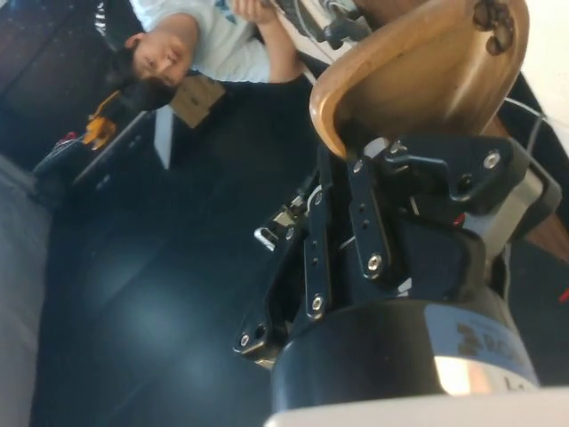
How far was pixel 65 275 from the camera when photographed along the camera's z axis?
362.5 centimetres

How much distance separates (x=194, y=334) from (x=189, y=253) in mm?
579

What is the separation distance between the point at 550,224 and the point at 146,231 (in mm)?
2517

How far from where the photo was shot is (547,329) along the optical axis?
1.295 metres

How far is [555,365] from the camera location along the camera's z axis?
1239 mm

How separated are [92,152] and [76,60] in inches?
33.95

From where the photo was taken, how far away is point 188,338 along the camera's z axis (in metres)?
2.205

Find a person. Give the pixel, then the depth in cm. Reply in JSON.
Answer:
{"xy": [178, 45], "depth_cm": 159.4}

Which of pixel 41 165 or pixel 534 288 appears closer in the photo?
pixel 534 288

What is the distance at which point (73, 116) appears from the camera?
4633 mm

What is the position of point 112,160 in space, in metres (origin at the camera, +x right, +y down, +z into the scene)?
(-1.522, -0.547, 4.744)

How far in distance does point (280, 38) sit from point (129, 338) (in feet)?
5.173

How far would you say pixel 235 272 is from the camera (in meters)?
2.282

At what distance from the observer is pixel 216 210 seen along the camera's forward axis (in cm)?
276.4

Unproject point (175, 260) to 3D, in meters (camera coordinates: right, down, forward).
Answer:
(-0.561, 0.187, 2.731)

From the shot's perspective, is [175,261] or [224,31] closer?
[224,31]

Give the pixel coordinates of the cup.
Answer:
(419,70)

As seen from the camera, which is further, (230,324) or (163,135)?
(163,135)

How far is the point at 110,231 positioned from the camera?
142.67 inches
